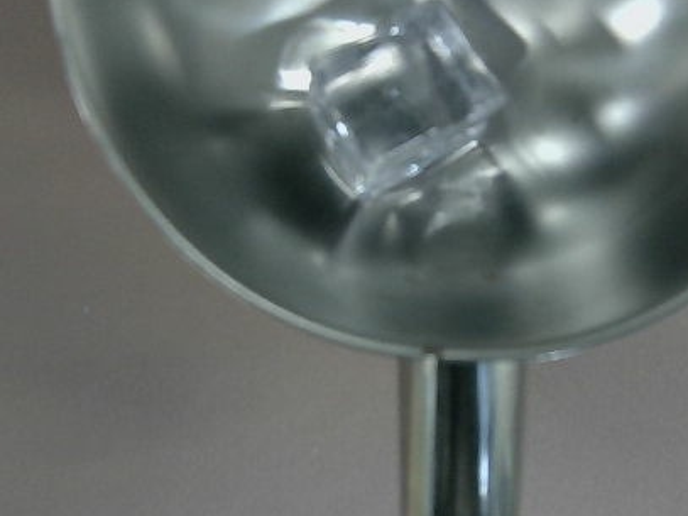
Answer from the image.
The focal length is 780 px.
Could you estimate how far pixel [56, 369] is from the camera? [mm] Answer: 222 millimeters
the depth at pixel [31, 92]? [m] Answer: 0.211 meters
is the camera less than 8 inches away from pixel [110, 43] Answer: Yes
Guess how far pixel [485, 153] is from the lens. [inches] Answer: 4.2 inches
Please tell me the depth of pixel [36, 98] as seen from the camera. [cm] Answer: 21.2 centimeters
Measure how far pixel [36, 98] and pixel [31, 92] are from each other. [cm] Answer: 0.2 centimeters
